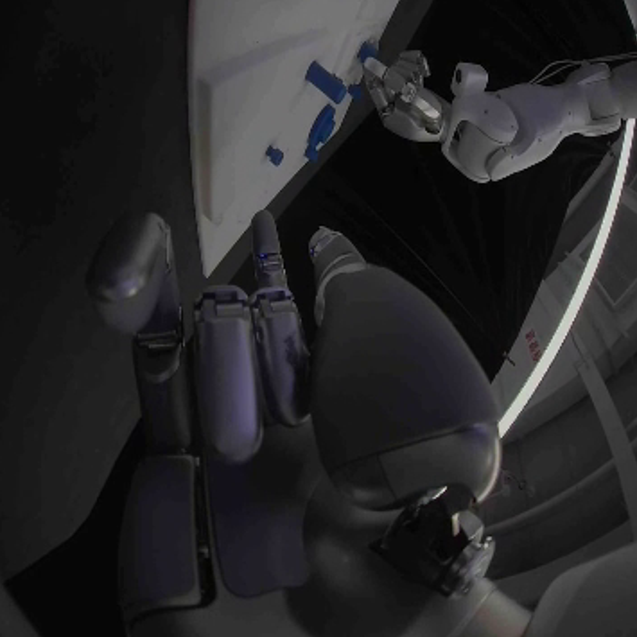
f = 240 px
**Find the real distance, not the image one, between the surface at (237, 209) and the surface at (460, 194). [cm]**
88.1 cm.

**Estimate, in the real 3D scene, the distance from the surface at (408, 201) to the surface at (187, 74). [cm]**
86.6 cm.

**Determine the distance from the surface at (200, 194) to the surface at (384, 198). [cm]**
78.3 cm.

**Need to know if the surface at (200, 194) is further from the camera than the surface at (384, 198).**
No.

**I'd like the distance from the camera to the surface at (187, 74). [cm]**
8.8 cm.

